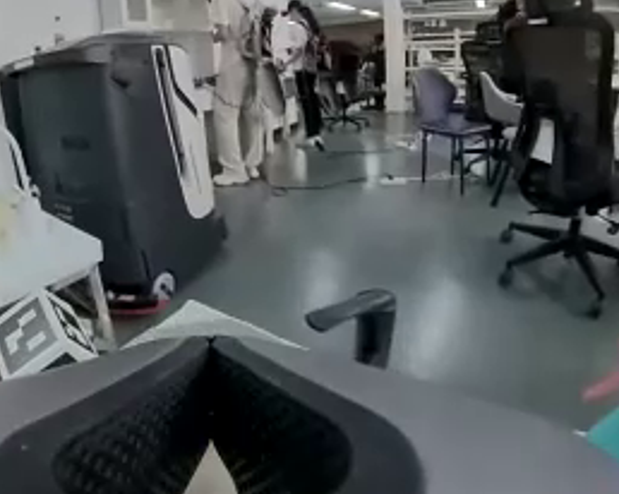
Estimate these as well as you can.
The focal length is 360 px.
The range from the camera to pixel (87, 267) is 3 feet.
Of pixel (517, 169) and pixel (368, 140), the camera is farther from pixel (368, 140).
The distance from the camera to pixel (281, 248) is 6 feet.
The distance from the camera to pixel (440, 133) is 8 feet.
